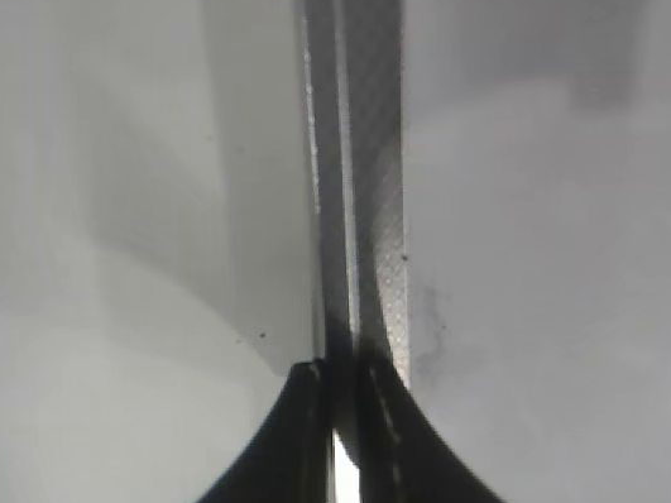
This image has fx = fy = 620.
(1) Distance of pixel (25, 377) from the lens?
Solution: 12.1 cm
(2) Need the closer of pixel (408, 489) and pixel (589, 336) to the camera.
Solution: pixel (408, 489)
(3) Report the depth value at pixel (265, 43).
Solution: 10.5 cm
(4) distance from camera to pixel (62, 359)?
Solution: 12.0 cm
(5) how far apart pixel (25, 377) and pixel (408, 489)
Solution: 8.2 cm
